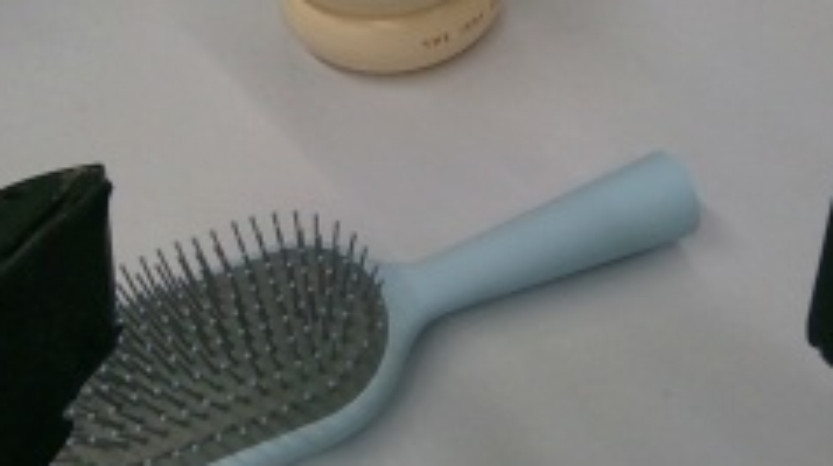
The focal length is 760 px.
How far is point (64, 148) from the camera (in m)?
0.325
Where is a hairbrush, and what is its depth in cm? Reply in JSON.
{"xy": [274, 324], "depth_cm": 23.6}
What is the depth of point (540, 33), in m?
0.343
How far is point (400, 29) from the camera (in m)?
0.312
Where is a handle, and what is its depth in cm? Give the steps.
Location: (617, 215)
Opposite edges: (407, 310), (692, 184)
Size in pixels = √((692 − 407)² + (310 − 184)²) = 312 px
True size ≈ 10.3 cm
Depth = focal length × true size / size in pixels = 760 × 10.3 / 312 = 25.1 cm
